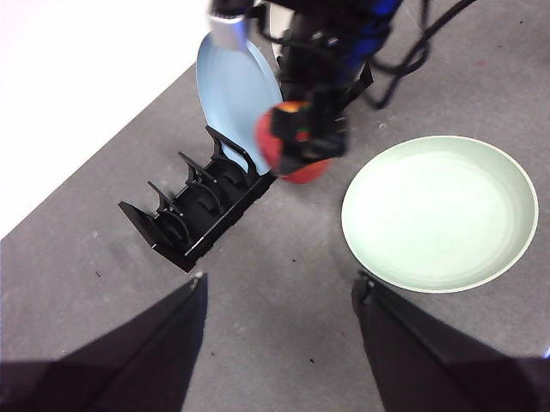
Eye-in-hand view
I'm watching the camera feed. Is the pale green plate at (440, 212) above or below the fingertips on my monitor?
above

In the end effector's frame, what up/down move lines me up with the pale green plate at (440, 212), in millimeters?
down: 91 millimeters

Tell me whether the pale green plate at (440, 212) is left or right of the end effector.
right

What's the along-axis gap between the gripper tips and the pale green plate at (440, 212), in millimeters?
303 millimeters

